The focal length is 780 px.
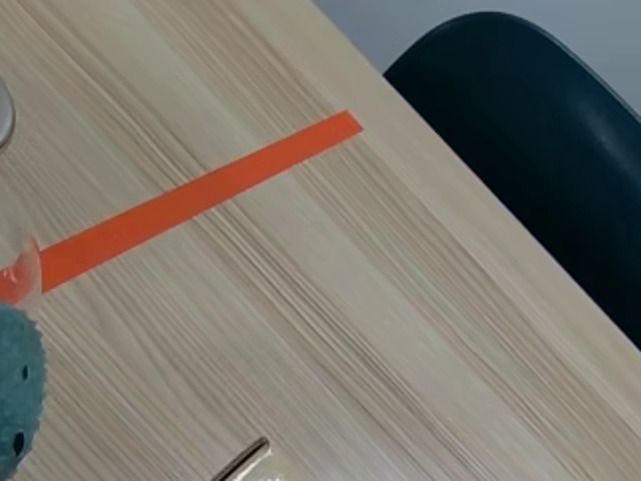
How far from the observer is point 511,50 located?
23.97 inches

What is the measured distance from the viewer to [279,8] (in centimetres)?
59.8

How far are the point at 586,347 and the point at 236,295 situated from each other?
0.853 feet

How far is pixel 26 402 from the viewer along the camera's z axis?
111mm

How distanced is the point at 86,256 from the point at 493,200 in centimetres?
30.5

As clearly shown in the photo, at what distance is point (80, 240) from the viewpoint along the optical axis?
41.3cm

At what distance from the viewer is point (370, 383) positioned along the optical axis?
436 mm

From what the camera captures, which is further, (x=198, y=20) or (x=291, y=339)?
(x=198, y=20)

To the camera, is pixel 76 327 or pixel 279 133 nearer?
pixel 76 327

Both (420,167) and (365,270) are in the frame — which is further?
(420,167)

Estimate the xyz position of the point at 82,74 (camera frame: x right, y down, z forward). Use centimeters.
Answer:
(-13.4, -9.4, 47.7)

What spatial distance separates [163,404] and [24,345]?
277 mm

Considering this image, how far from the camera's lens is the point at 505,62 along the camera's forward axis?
1.994 feet

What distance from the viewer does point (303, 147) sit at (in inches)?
20.60

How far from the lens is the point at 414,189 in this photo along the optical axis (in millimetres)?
549

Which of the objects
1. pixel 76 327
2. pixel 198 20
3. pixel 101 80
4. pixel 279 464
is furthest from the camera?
pixel 198 20

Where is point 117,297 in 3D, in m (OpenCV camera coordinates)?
(-0.099, 0.029, 0.402)

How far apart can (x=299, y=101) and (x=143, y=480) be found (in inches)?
11.36

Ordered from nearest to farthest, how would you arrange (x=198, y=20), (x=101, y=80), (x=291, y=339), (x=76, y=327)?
(x=76, y=327) < (x=291, y=339) < (x=101, y=80) < (x=198, y=20)

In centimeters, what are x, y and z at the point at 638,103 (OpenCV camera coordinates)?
(62.9, -27.3, 149.8)

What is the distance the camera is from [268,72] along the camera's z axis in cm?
55.2

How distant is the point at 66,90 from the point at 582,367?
0.369 metres

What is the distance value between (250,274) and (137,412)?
0.352 ft
